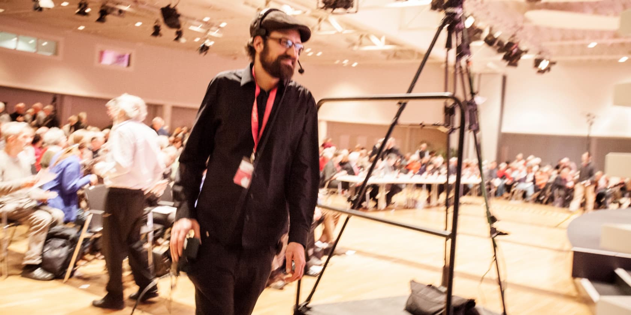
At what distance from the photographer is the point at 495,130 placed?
16.5 metres

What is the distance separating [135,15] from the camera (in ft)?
37.2

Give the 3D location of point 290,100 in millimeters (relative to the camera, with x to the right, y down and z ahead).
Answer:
(-86, -196, 1727)

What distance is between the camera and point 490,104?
16531 millimetres

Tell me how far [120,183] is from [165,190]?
1793 mm

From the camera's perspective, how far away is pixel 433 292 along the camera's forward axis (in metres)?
2.95

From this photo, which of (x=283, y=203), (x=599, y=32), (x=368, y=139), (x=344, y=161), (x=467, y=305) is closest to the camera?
(x=283, y=203)

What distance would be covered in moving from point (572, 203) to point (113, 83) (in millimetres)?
13132

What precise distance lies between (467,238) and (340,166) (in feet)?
10.8

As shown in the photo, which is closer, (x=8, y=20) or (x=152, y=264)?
(x=152, y=264)

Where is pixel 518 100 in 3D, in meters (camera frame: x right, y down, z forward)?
(6.50, -1.84, 16.14)

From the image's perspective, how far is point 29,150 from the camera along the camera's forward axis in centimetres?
623

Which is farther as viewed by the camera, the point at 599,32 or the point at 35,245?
the point at 599,32

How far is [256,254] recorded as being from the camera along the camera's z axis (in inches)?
65.7

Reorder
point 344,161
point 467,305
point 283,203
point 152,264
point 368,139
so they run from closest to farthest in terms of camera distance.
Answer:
point 283,203
point 467,305
point 152,264
point 344,161
point 368,139

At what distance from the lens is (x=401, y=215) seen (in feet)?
31.7

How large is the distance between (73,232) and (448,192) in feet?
10.9

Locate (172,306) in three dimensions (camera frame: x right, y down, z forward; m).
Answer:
(-1.09, 1.14, 3.83)

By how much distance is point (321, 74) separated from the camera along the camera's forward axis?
18.6m

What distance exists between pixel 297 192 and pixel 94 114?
48.8ft

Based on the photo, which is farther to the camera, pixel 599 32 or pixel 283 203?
pixel 599 32

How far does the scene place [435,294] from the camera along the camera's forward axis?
2932mm

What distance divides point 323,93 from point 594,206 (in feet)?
31.6
